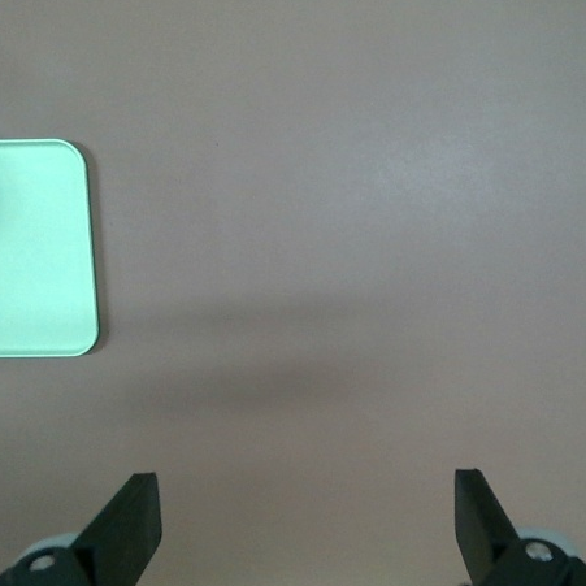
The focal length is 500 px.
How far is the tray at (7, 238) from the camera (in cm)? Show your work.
Actual size ~ 26.7 cm
Edges: (9, 140), (9, 356)
Size in pixels = 356 - 140 = 216 px
Distance = focal length * actual size / size in pixels = 500 * 26.7 / 216 = 61.8 cm
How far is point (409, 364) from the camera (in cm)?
62.9
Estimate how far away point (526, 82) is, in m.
0.58
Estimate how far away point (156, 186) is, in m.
0.61
